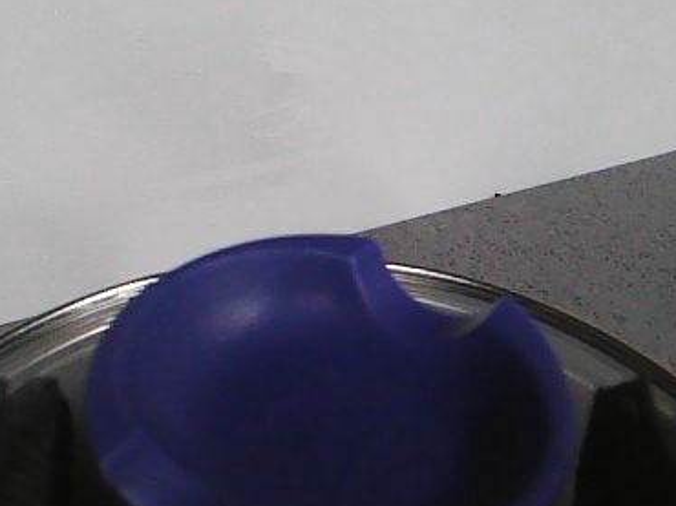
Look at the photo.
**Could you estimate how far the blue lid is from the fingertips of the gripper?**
~0.3cm

